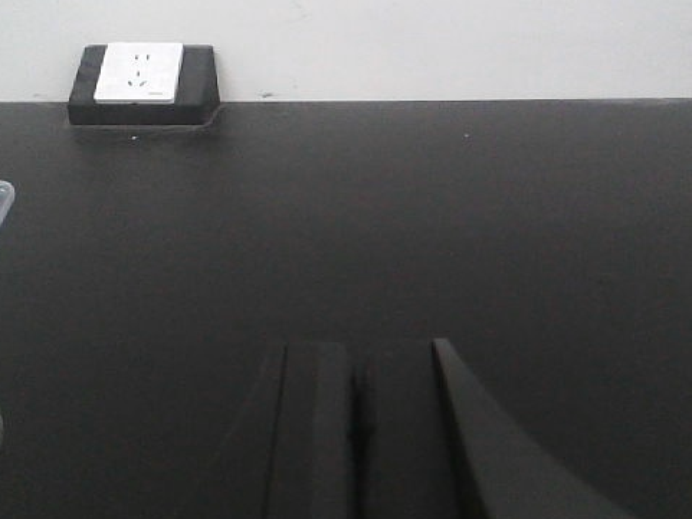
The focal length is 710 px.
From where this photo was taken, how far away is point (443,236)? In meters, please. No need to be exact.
0.53 meters
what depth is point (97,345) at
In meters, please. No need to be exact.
0.42 meters
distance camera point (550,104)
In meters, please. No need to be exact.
0.81 meters
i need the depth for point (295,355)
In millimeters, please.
108 millimeters
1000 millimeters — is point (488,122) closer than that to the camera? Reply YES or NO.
YES
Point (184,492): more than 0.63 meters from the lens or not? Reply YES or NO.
NO
